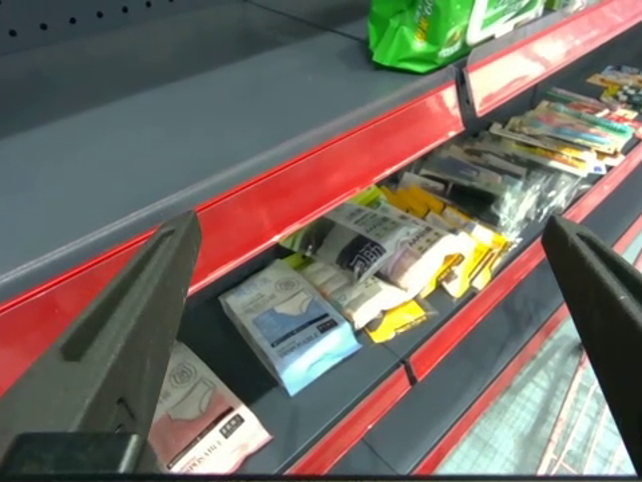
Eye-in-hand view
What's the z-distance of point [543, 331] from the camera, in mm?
Approximately 1122 mm
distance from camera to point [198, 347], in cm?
Approximately 66.4 cm
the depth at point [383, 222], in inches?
Approximately 28.5 in
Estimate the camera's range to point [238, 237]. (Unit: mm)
Approximately 255 mm
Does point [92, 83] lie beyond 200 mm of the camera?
Yes
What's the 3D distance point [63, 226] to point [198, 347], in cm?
Approximately 47.0 cm
